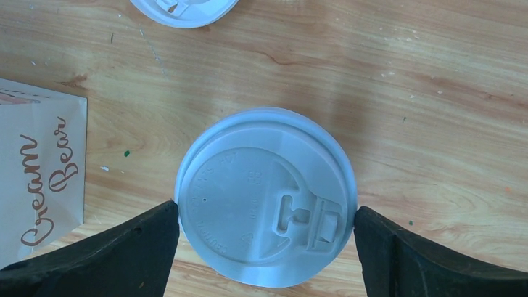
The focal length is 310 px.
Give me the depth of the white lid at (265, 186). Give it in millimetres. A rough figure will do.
Maybe 132 millimetres.
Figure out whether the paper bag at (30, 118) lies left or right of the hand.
Left, I think.
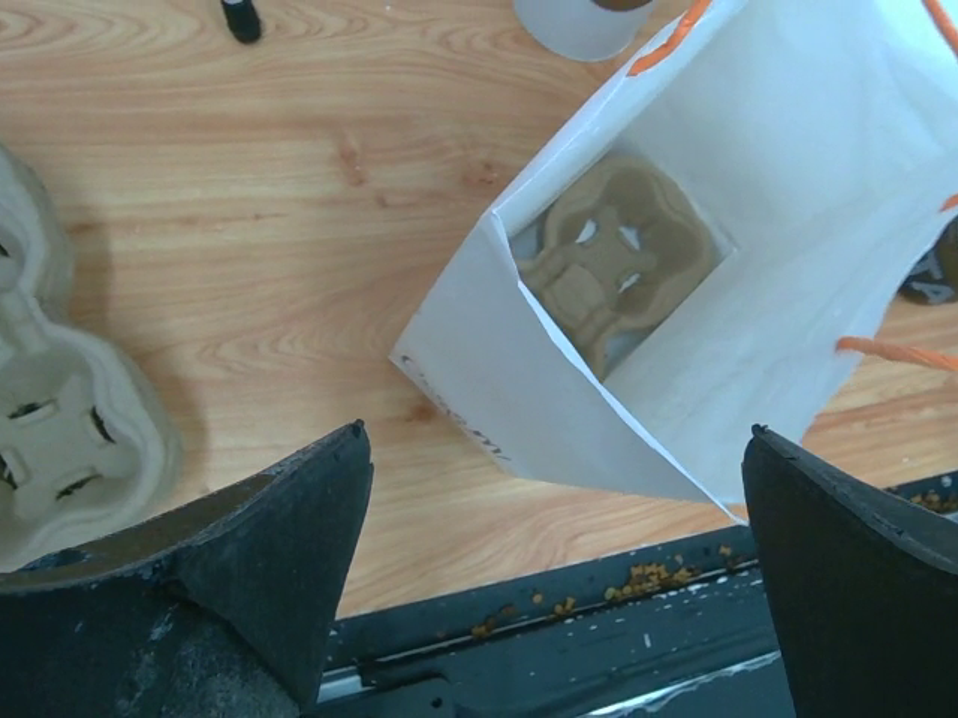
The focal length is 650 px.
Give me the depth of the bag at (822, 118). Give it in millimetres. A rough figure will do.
Maybe 315 millimetres.
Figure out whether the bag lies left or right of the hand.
Right, I think.
